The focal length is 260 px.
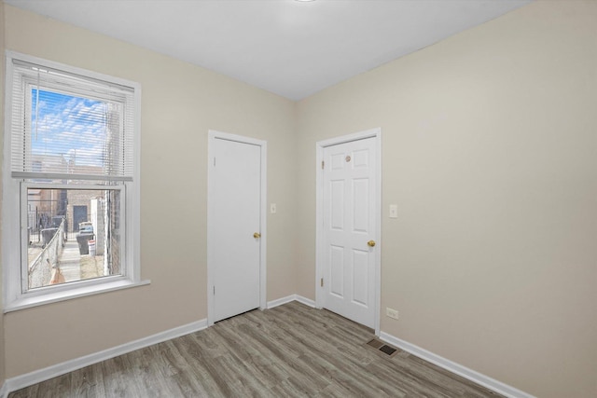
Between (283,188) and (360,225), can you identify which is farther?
(283,188)

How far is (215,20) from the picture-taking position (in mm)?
2008

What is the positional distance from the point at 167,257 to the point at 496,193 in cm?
288

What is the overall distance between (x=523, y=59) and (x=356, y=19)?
121cm

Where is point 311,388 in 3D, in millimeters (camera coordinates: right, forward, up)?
(93, 1911, -1394)

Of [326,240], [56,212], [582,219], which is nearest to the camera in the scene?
[582,219]

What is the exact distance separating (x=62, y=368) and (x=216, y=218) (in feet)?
5.48

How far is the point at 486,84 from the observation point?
77.7 inches

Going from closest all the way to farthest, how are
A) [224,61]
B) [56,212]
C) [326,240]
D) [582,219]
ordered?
[582,219] < [56,212] < [224,61] < [326,240]

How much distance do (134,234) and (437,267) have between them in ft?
8.81

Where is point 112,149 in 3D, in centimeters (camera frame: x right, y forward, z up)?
(-165, 230, 44)

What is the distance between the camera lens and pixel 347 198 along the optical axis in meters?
3.01

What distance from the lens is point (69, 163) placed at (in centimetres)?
210

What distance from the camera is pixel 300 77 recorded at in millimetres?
2943

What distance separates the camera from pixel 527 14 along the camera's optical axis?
1796 mm

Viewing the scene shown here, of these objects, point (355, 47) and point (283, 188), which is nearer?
point (355, 47)

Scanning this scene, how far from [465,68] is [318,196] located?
1925 millimetres

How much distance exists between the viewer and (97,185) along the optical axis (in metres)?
2.23

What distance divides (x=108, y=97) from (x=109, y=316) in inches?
74.7

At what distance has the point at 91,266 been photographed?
7.47ft

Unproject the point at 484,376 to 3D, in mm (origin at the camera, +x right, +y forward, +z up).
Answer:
(1398, 1950, -1331)

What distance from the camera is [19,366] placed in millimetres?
1851

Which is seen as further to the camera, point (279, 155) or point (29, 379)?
point (279, 155)
